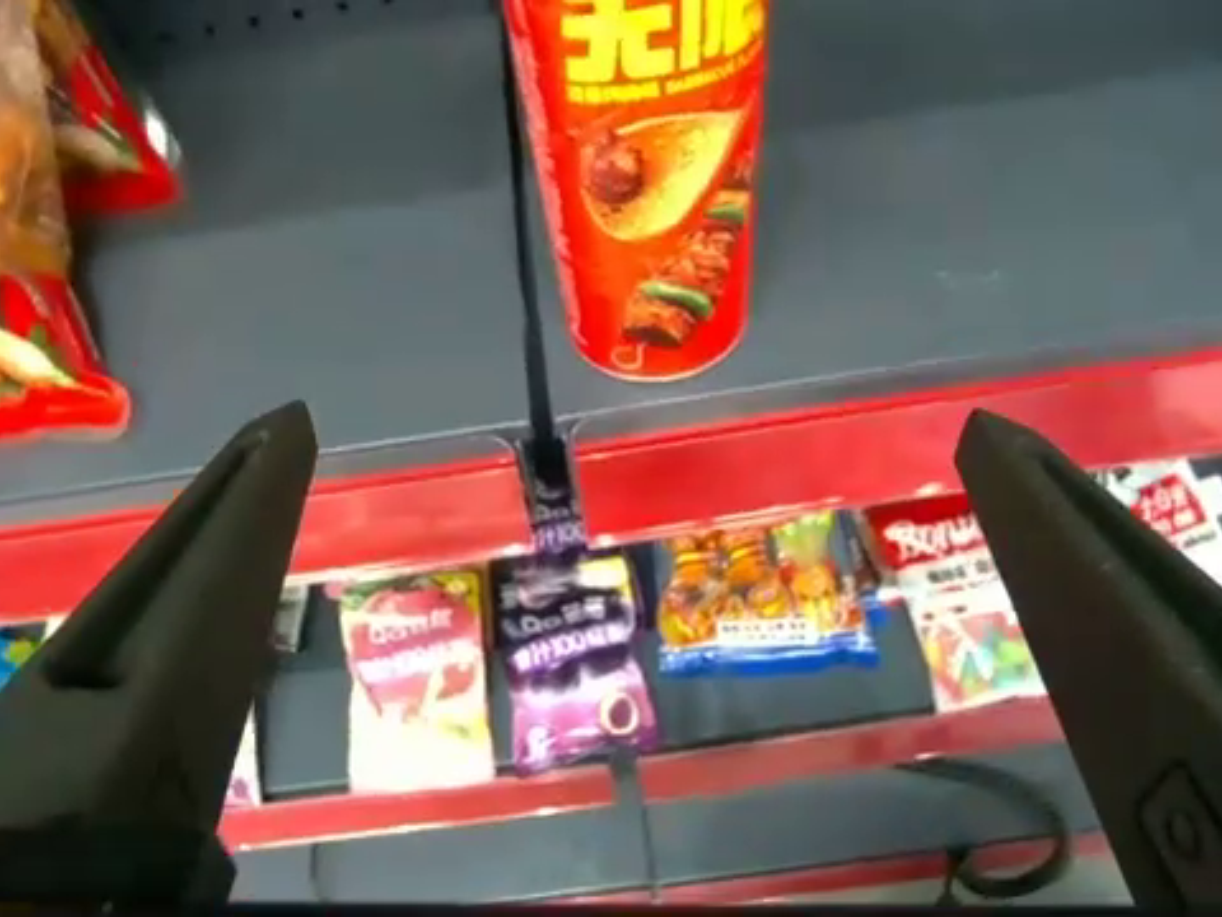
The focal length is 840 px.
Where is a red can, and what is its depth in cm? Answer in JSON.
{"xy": [640, 67], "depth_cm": 19.2}
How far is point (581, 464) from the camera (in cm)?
27.5
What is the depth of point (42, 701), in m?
0.076
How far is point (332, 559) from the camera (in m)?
0.296
